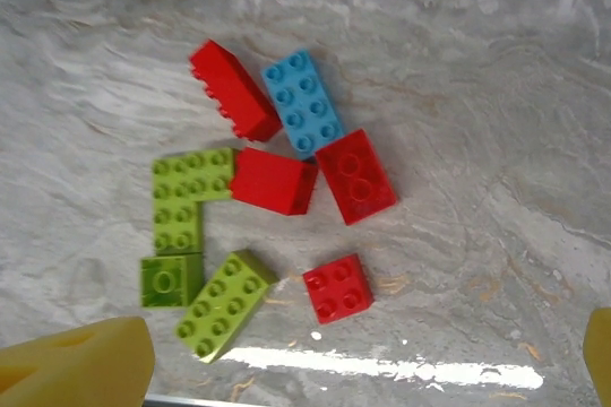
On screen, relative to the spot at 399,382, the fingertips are higher.
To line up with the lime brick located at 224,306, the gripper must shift left.
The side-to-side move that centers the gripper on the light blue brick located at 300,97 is 0.039 metres left.
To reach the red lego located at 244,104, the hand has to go left.
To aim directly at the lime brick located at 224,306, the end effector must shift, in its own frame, down.
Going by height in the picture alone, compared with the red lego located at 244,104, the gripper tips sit lower.
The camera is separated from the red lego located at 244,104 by 0.261 metres.
